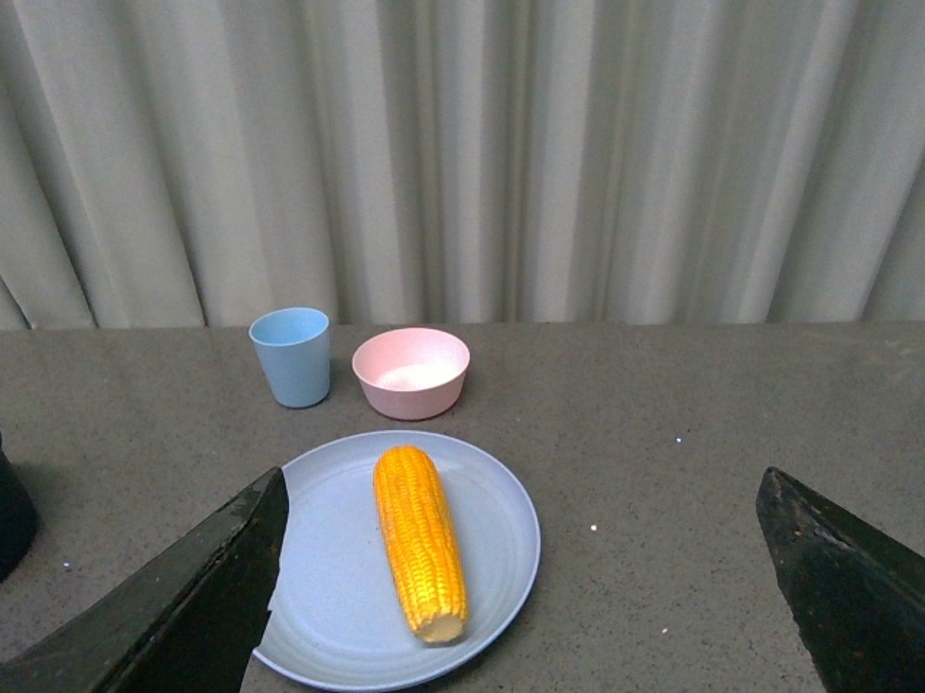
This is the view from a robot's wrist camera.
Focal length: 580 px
[request] If we only count the gripper's forward direction, how far is the corn at column 421, row 542 from the fingertips?
(a) 188 millimetres (b) 115 millimetres (c) 307 millimetres (d) 71 millimetres
[reply] a
[request] Please report the up or down distance, in the wrist camera image, between the gripper's pointing line and the corn at column 421, row 542.
(a) 226 millimetres down (b) 226 millimetres up
[reply] a
[request] Quick one: depth of the plate at column 492, row 565?
(a) 841 millimetres (b) 3636 millimetres (c) 404 millimetres (d) 1749 millimetres
[reply] c
